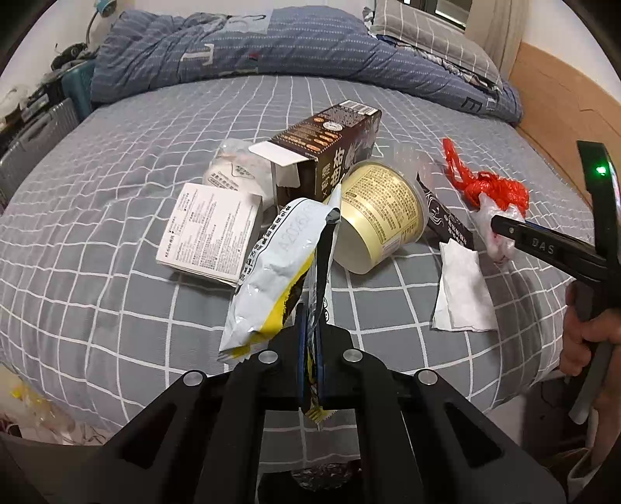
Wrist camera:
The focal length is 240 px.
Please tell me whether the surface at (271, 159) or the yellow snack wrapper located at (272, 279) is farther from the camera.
The surface at (271, 159)
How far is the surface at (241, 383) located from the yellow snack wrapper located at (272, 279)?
1.6 inches
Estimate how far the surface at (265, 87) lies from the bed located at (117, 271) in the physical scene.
25.2 inches
